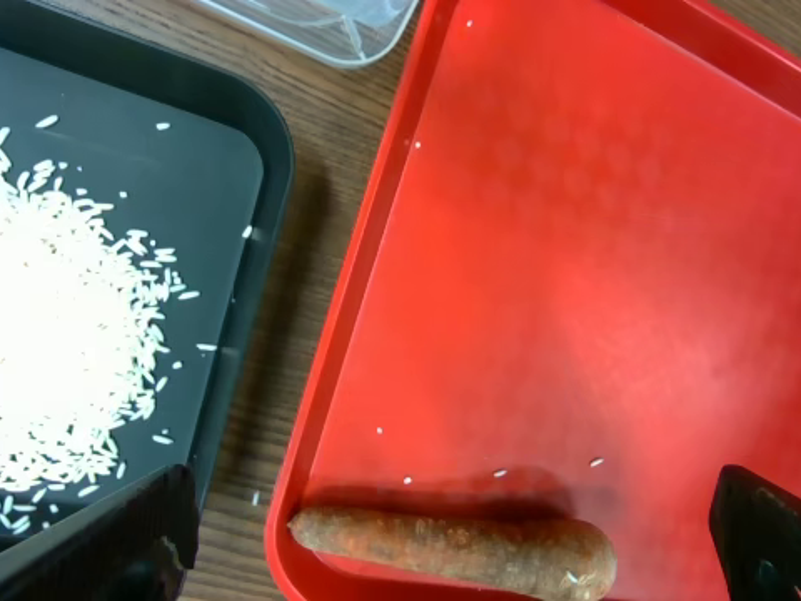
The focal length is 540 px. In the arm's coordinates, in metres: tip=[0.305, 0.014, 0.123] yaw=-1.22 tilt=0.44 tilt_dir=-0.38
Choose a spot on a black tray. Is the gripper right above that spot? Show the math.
Black tray: pixel (202, 174)
Spot straight below the gripper: (356, 341)
Error right in the picture ≈ -0.055 m
Error up in the picture ≈ 0.065 m
Picture right, in the arm's axes = (cos(yaw), sin(yaw)) = (cos(-1.22), sin(-1.22)) = (0.344, -0.939)
Picture up, in the arm's axes = (-sin(yaw), cos(yaw)) = (0.939, 0.344)
Move = error right × picture right + error up × picture up = -0.055 × (0.344, -0.939) + 0.065 × (0.939, 0.344) = (0.042, 0.074) m
Goal = tip + move = (0.305, 0.014) + (0.042, 0.074) = (0.347, 0.088) m
Length of the move = √(0.042² + 0.074²) = 0.085 m
Lined up (within 0.02 m)? 0.085 ≥ 0.02, so no
